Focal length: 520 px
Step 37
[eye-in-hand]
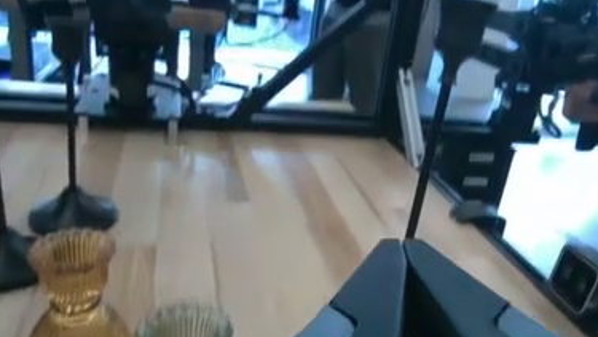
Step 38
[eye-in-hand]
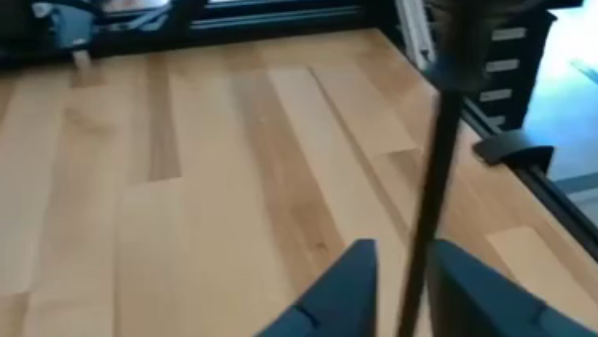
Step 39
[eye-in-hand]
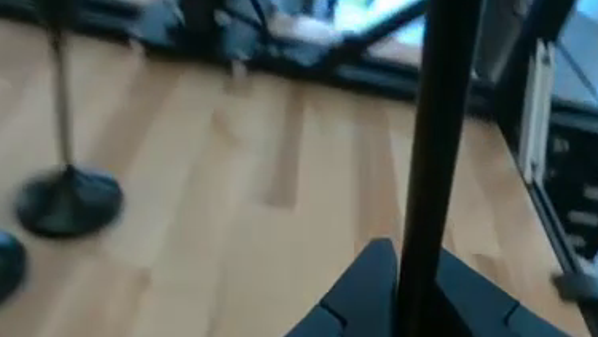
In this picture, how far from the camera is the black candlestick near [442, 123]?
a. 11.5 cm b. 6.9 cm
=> b
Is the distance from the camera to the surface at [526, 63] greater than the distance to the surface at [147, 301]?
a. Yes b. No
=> a
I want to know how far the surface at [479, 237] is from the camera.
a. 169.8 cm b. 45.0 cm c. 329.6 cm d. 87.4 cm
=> b
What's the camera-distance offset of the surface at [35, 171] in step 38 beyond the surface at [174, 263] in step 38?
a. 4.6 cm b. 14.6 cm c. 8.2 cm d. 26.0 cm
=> c
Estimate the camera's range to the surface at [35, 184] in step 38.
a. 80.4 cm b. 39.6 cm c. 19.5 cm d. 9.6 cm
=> b
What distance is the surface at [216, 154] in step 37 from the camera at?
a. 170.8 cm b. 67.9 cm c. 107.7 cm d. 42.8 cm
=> b
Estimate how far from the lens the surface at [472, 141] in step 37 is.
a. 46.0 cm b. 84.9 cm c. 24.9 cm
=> b
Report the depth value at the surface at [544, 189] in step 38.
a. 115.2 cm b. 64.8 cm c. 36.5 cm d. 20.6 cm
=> c
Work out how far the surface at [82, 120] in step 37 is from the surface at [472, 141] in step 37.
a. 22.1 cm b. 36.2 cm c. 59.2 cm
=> c
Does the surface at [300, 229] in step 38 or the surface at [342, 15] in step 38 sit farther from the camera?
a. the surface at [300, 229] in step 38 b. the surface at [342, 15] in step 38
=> b
